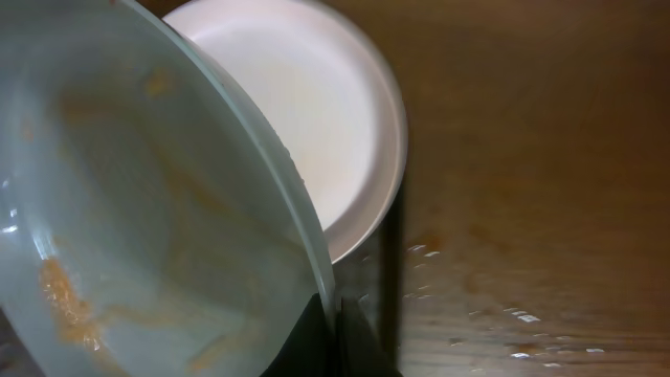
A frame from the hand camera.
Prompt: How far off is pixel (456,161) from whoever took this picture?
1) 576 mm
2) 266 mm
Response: 2

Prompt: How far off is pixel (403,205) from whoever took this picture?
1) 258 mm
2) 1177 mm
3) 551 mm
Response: 1

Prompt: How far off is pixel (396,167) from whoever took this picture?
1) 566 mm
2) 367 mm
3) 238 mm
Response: 3

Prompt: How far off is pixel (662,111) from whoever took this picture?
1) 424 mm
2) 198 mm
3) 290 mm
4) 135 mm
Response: 3

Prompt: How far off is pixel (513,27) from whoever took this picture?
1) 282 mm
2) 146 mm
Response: 1

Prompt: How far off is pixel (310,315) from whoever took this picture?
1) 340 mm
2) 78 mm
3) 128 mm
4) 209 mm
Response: 2

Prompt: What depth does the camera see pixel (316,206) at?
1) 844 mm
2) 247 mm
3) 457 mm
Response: 2

